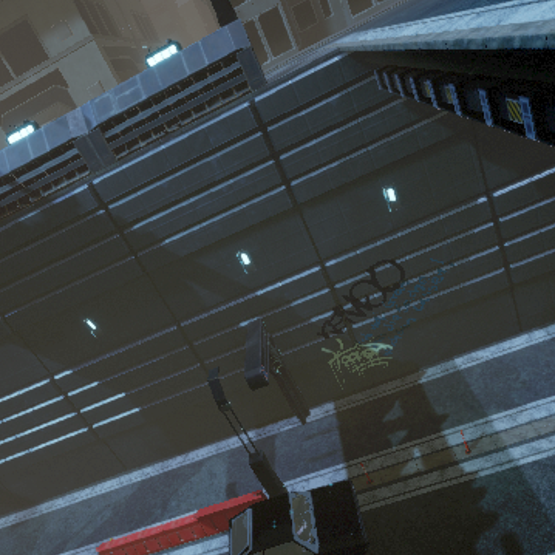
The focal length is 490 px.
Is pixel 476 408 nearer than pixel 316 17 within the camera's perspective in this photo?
Yes

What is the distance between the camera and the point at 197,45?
1609cm

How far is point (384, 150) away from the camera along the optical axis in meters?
16.5

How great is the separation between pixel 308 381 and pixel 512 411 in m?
7.57

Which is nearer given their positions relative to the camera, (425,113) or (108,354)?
(425,113)

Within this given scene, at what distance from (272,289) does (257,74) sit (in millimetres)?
7130

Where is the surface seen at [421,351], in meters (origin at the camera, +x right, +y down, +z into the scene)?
(5.71, 3.04, 19.80)

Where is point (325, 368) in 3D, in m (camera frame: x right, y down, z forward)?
(1.93, 3.80, 20.02)

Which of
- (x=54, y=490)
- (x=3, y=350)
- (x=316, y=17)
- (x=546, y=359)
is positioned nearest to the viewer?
(x=546, y=359)

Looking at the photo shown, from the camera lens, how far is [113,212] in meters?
17.1

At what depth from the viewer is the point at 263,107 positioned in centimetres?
1589

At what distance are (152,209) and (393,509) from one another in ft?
41.0

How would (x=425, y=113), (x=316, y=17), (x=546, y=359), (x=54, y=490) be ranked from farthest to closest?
1. (x=316, y=17)
2. (x=54, y=490)
3. (x=546, y=359)
4. (x=425, y=113)

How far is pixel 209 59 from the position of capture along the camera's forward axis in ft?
52.1

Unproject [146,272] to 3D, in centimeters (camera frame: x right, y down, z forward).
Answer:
(-489, -10, 1824)

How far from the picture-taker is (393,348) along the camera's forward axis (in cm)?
1972

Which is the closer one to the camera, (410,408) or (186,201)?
(186,201)

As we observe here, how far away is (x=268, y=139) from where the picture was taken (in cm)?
1669

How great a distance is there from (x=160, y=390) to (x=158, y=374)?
78cm

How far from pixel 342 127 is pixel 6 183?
11613 mm

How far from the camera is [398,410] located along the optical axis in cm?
1853

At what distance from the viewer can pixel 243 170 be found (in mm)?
16845

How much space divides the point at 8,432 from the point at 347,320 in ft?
50.8
